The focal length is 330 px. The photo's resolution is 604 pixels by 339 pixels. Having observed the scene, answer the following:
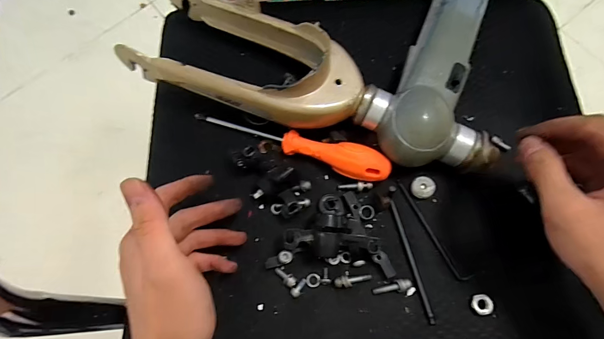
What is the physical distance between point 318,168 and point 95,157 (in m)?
0.903

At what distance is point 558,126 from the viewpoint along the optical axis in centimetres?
23.4

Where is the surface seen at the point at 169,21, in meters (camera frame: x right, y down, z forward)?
(-0.158, -0.178, 0.395)

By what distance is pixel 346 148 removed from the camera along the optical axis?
0.314 meters

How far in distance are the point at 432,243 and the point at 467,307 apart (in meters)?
0.060

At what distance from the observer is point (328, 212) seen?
316 millimetres

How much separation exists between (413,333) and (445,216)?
11.1 centimetres

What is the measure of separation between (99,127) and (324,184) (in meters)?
0.919

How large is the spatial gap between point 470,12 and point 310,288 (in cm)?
32.9

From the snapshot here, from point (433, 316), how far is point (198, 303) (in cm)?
20.2

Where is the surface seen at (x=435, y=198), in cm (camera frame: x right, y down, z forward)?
(13.1, 2.9, 32.2)

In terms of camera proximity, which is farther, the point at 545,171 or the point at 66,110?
the point at 66,110

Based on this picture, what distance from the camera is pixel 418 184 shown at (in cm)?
32.2

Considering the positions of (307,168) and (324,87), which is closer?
(324,87)

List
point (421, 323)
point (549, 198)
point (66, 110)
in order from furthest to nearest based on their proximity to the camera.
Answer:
point (66, 110), point (421, 323), point (549, 198)

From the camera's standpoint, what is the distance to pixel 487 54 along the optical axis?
0.358m

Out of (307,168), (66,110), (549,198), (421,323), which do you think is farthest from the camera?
(66,110)

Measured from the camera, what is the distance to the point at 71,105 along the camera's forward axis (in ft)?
3.012

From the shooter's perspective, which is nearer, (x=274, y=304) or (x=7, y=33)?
(x=274, y=304)

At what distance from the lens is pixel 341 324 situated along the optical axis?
0.948 ft

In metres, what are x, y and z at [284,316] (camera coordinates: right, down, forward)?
(-0.016, 0.131, 0.293)

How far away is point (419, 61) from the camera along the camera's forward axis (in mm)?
330

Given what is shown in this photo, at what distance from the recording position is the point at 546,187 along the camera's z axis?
0.722ft
